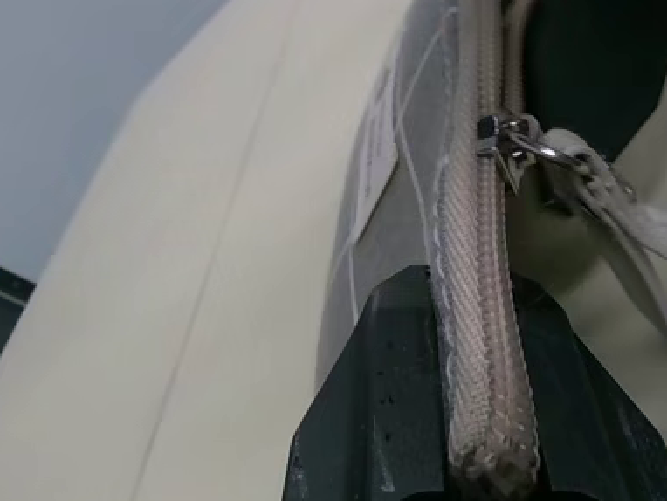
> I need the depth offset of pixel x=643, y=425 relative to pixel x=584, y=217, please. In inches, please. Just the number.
-1.1
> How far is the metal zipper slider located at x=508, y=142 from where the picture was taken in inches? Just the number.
3.2
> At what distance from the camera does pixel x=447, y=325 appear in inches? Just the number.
2.7
